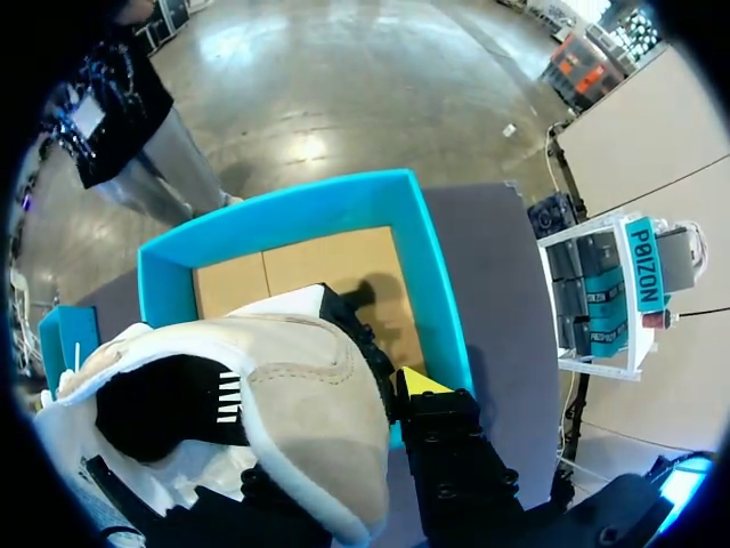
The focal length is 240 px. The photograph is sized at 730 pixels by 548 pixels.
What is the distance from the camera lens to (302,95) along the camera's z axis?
1.249m

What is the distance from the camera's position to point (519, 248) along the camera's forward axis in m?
0.433

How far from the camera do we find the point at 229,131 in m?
1.141

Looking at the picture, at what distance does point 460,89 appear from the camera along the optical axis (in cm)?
148.1

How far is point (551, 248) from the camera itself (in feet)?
3.784

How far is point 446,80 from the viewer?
58.00 inches

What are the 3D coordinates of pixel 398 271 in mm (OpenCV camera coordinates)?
(28, -15, 381)

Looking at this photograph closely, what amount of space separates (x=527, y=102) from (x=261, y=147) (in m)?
2.584

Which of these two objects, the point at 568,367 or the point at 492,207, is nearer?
the point at 492,207

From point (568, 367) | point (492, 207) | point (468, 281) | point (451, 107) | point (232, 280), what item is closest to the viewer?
point (232, 280)

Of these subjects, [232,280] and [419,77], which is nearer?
[232,280]

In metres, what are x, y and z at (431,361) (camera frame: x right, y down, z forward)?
(0.074, 0.118, 0.334)

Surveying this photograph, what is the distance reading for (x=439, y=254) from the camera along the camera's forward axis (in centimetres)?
24.9

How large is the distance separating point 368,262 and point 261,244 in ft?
0.556

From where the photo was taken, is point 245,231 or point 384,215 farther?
point 384,215

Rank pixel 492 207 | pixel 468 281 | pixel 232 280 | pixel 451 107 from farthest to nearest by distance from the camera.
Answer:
pixel 451 107
pixel 492 207
pixel 468 281
pixel 232 280

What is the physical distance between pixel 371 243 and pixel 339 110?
1.411 meters

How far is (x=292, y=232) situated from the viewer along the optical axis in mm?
321

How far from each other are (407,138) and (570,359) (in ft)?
5.658

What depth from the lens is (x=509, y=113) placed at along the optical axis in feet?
5.080

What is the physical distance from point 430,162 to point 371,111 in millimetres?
546

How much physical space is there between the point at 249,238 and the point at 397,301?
0.242m

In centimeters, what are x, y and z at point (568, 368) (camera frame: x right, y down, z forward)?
(113.8, 53.0, 105.7)
